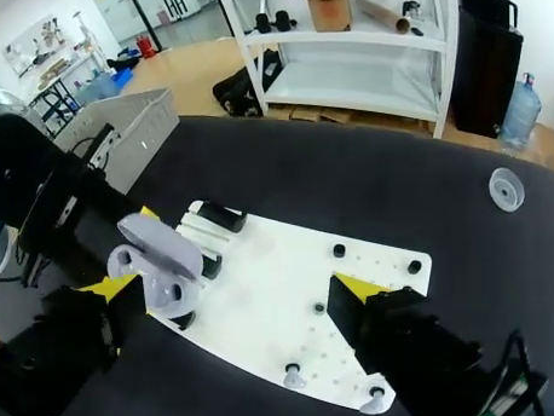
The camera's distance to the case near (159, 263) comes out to 0.12 metres.
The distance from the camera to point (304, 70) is 1.64 metres.
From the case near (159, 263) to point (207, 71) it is 2.73 metres.
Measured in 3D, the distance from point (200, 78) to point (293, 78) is 1.21 metres.
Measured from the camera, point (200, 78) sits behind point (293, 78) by 0.68 metres.
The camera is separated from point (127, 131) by 0.35 metres.
